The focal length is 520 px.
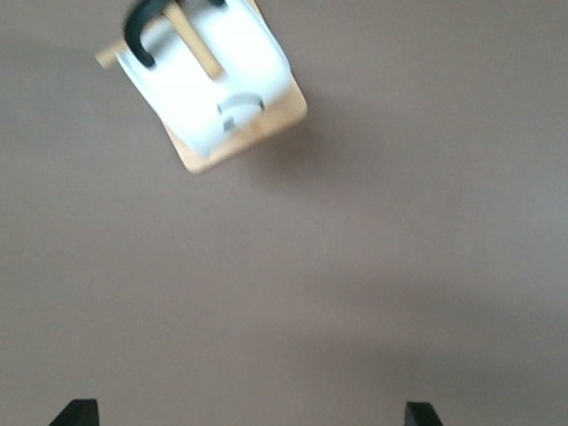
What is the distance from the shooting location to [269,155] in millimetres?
620

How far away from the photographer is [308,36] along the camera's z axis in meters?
0.62

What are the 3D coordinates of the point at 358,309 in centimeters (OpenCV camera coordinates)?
(9.0, 11.6, 61.8)

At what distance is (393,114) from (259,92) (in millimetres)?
306

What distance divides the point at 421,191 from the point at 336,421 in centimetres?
29.6

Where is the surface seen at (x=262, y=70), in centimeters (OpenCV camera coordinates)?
(-1.4, -9.2, 33.9)

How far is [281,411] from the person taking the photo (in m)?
0.62

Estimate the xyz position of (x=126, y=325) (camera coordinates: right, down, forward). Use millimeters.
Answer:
(-193, 138, 628)

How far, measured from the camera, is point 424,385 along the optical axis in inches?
24.24

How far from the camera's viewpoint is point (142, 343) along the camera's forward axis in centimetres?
62.8

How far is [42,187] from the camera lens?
63.0 cm

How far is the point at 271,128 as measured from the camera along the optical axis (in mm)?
612

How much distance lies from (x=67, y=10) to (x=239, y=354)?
464 mm

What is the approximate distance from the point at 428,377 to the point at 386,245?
168 millimetres

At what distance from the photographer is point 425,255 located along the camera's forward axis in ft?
2.02

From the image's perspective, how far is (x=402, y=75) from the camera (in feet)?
2.01

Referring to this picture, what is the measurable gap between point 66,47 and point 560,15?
584mm

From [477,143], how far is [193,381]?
445mm
